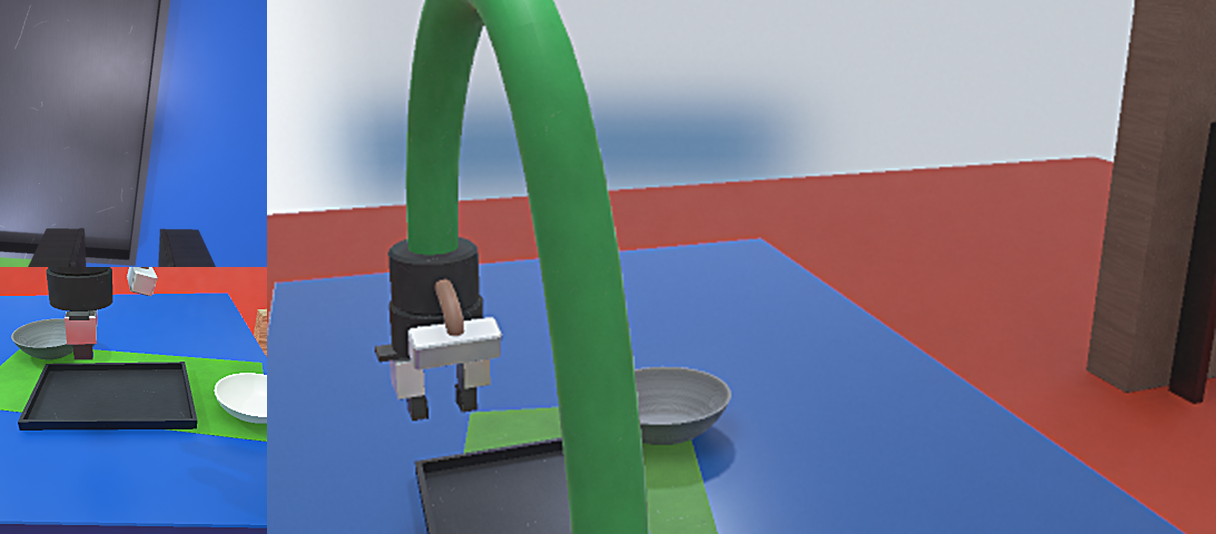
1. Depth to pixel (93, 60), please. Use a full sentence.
The z-distance from the camera to pixel (93, 60) is 18.0 centimeters.
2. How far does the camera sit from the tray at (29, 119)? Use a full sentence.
From the lens, the tray at (29, 119) is about 19.0 centimeters away.
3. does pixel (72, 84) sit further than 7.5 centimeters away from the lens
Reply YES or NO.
YES
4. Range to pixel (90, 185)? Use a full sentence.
The camera is separated from pixel (90, 185) by 21.0 centimeters.
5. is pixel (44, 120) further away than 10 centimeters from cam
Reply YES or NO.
YES
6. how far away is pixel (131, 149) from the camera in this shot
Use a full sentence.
Along the camera's viewing axis, pixel (131, 149) is 20.2 centimeters out.
